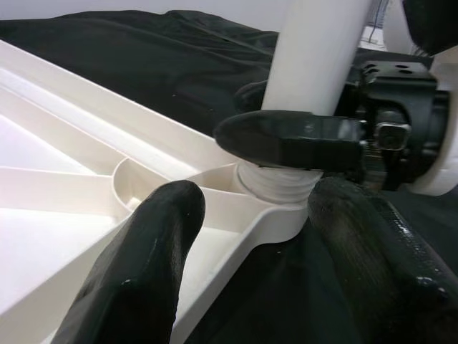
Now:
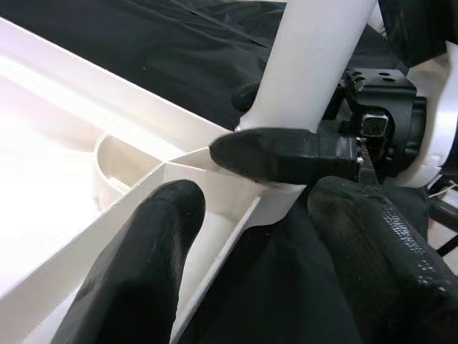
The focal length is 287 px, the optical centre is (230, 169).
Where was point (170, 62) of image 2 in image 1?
[197, 88]
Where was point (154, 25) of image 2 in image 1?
[184, 55]
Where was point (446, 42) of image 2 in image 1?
out of view
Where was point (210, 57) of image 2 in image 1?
[236, 80]
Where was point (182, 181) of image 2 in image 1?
on the gripper
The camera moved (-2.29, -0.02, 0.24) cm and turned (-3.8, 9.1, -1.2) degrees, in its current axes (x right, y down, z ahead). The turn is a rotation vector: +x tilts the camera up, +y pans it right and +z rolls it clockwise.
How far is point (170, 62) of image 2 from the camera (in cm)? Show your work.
Same point in image 1: (197, 88)
Lens distortion: small
Without the rotation = (197, 88) rotated by (3.8, -9.1, 1.2) degrees = (150, 63)
Disparity in x = 150 - 170 = -20 px
Pixels from centre = 150 - 230 = -80 px
Depth = (focal length * move right - pixels from centre * move ahead) / disparity = (287 * (-2.29) - (-80) * 0.24) / (-20) = (-657.23 - (-19.2)) / (-20) = -638.03 / (-20) = 31.9 cm
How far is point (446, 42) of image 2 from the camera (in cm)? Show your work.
Same point in image 1: out of view, so can't triangulate
Estimated depth: about 12.6 cm
